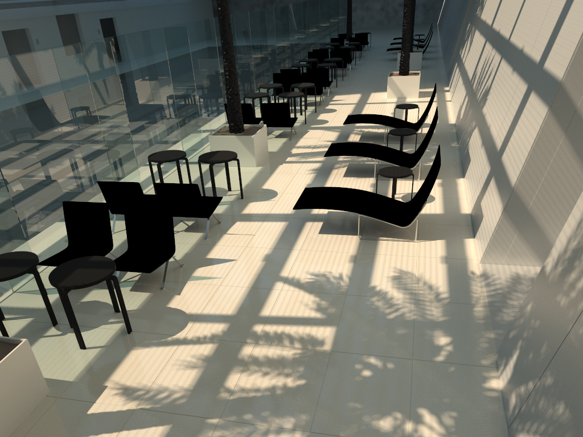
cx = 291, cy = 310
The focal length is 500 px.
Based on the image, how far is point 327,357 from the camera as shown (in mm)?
5067

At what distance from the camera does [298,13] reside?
19.0 m

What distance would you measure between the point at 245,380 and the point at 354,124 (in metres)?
10.5

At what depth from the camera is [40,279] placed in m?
5.52

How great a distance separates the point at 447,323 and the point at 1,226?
17.6 ft

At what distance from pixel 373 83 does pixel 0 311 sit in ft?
54.0

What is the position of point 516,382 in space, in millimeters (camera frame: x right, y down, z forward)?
(1922, 609, 4236)

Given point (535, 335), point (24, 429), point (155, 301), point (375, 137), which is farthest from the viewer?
point (375, 137)

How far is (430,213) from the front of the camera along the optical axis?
804 cm

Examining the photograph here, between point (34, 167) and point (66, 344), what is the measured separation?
280 centimetres

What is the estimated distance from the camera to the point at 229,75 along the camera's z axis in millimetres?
10071

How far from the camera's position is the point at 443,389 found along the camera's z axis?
459 centimetres

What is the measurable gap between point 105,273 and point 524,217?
4.95 meters

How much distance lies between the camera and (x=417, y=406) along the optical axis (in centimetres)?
442

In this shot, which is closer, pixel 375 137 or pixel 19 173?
pixel 19 173

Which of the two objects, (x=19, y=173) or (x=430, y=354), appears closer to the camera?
(x=430, y=354)

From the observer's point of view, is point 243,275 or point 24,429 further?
point 243,275

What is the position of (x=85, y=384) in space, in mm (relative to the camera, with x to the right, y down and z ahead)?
(-2035, 728, 4908)

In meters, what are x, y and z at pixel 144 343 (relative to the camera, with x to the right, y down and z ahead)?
(-1.60, 0.36, 5.43)

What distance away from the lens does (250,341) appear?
5362mm

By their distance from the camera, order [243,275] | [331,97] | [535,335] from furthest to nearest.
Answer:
[331,97] > [243,275] > [535,335]

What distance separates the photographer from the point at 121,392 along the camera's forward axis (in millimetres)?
4784

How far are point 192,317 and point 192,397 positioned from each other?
138cm
